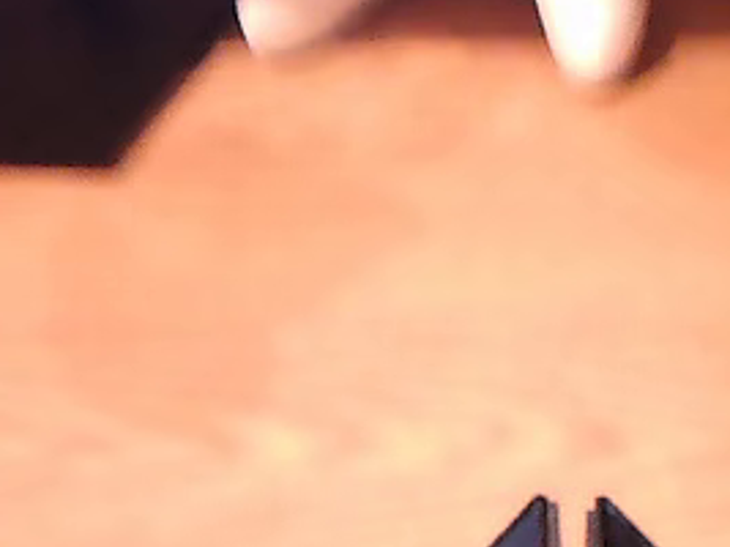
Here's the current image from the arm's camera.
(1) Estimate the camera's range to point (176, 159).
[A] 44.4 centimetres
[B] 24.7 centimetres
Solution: A
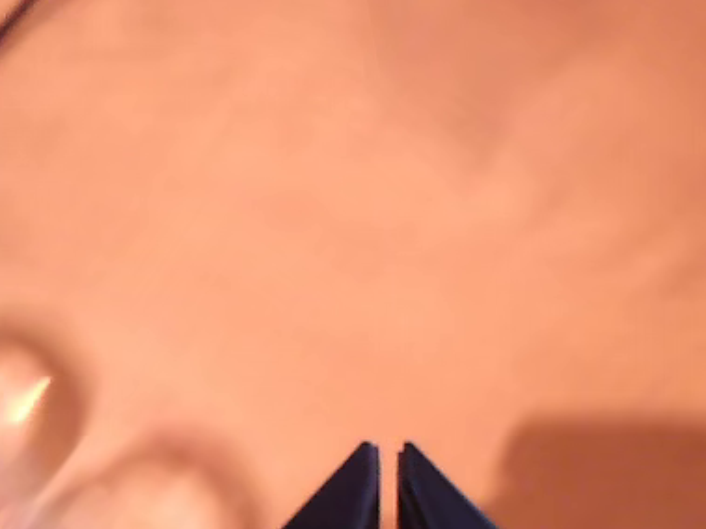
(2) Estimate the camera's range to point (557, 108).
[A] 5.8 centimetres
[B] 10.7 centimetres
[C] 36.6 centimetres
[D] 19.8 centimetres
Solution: C
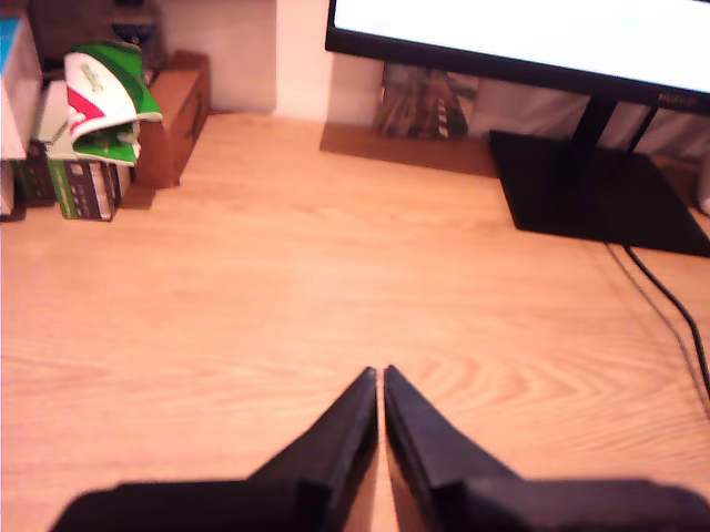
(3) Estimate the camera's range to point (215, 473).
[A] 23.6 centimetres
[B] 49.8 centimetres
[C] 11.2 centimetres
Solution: A
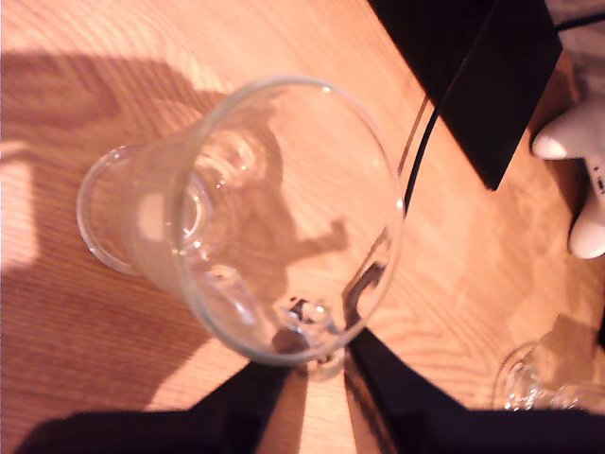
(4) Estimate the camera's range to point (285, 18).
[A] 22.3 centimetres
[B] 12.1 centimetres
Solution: A
